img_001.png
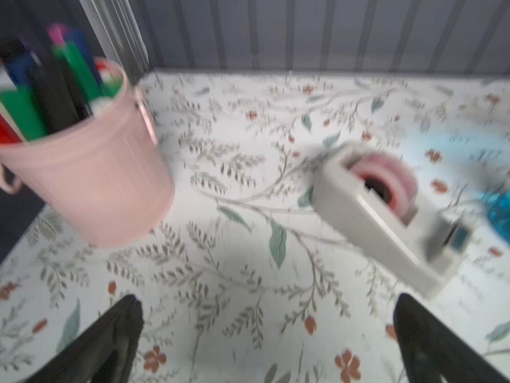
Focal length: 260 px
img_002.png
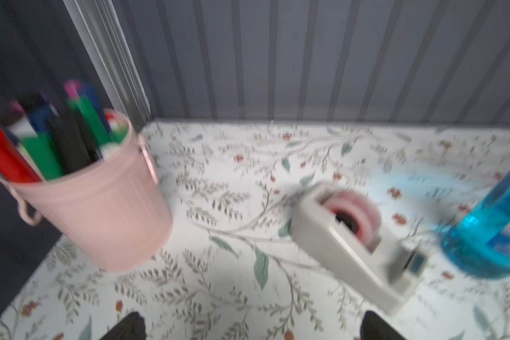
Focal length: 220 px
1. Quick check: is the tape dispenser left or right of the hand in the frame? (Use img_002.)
right
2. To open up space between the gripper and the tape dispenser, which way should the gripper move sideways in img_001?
left
